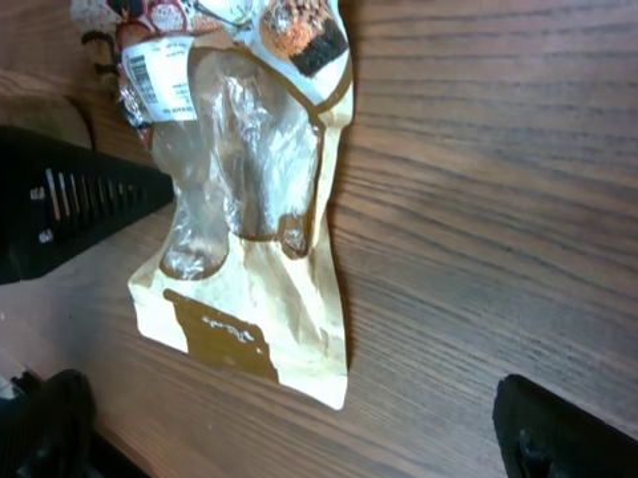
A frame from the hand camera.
**Given the gripper's current pointing direction, how far ahead of the fingertips is the packet at x=222, y=71?**
14 cm.

**Please say if the packet at x=222, y=71 is on the left or right of the tool.**
Left.

**Estimate the sideways and vertical offset of the barcode label at x=154, y=60 from the gripper's line of sight.**
Left by 7 cm, up by 6 cm.

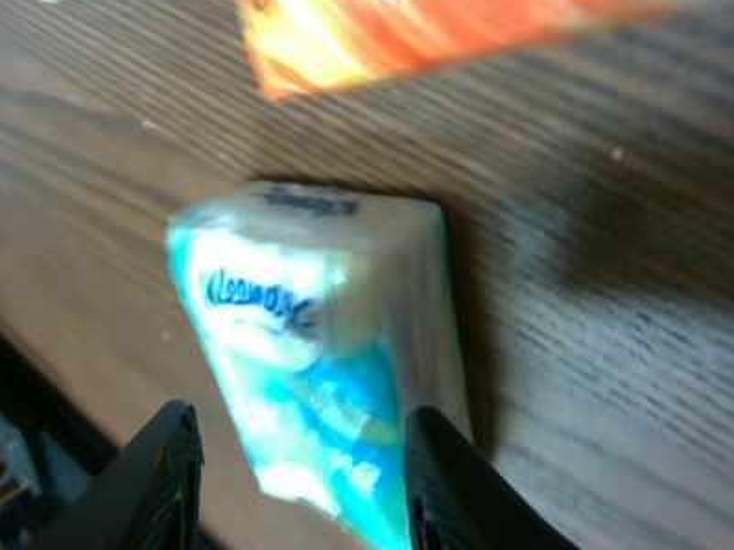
**Estimate the sideways and vertical offset of the Kleenex tissue pack at x=308, y=264 from the gripper's line of sight.**
Left by 0 cm, up by 2 cm.

